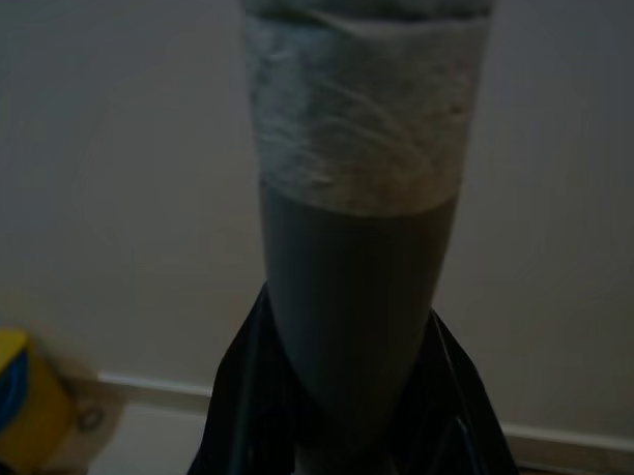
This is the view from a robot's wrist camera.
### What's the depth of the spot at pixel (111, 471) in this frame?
That's 88.7 cm.

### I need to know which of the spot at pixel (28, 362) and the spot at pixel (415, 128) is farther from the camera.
The spot at pixel (28, 362) is the more distant one.

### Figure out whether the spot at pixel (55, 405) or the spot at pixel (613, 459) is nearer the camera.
The spot at pixel (613, 459) sits closer.

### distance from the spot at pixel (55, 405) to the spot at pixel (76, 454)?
It's about 11.9 cm.

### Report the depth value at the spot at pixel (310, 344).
Depth: 6.3 cm.

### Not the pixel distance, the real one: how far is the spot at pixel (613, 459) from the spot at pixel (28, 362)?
That's roughly 115.8 cm.

